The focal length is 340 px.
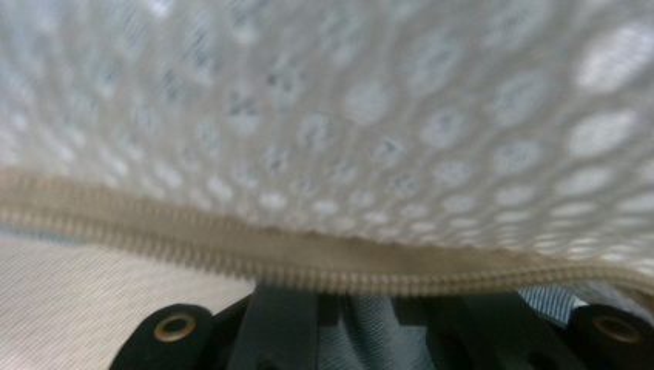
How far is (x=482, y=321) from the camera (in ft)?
0.197

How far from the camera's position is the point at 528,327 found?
0.191 ft

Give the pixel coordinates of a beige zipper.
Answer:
(324, 259)

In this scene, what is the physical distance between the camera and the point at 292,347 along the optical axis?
5.2 centimetres
